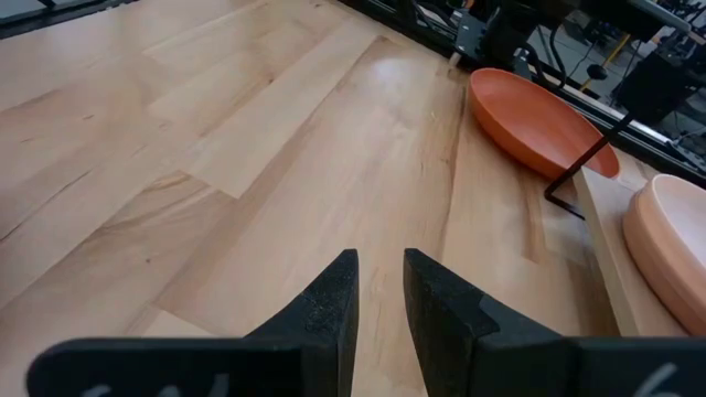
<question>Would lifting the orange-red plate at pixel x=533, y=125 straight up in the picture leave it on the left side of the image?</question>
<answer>no</answer>
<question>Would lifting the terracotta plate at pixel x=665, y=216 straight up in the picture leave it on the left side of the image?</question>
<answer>no</answer>
